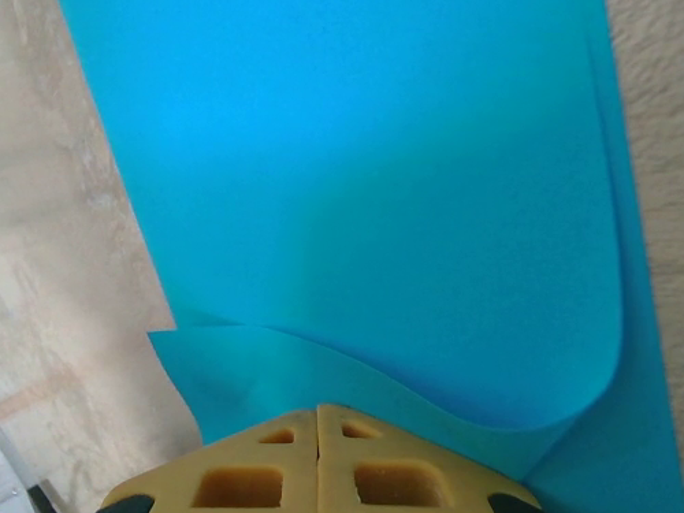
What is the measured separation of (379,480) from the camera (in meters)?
0.074

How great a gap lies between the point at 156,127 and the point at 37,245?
0.124 metres

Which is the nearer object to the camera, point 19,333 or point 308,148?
point 308,148

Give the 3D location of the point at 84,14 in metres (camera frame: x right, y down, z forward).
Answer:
(-0.052, -0.049, 0.104)

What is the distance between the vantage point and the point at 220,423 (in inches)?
5.00

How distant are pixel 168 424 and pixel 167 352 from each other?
0.119 ft

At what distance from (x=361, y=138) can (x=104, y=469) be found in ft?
0.793

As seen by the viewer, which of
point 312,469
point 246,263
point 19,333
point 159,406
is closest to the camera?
point 312,469

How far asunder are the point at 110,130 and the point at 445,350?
3.46 inches

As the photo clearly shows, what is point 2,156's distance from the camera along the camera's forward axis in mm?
187

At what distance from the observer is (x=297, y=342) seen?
92 millimetres

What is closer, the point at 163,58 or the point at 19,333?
the point at 163,58

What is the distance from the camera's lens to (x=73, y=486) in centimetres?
33.6

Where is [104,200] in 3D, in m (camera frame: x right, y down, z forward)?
(-0.060, -0.014, 0.132)

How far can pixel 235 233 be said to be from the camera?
93 mm

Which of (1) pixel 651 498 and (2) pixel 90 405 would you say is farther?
(2) pixel 90 405

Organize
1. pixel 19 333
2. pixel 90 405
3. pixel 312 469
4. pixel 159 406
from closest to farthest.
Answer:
pixel 312 469
pixel 159 406
pixel 90 405
pixel 19 333

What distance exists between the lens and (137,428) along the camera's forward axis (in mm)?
184

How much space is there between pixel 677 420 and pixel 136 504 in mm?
57

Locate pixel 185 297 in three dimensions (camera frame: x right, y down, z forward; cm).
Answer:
(-3.4, 0.9, 11.7)

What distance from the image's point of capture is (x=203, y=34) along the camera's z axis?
0.261 feet

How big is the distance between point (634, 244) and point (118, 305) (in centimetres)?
13.9

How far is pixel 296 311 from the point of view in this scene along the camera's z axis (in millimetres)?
89
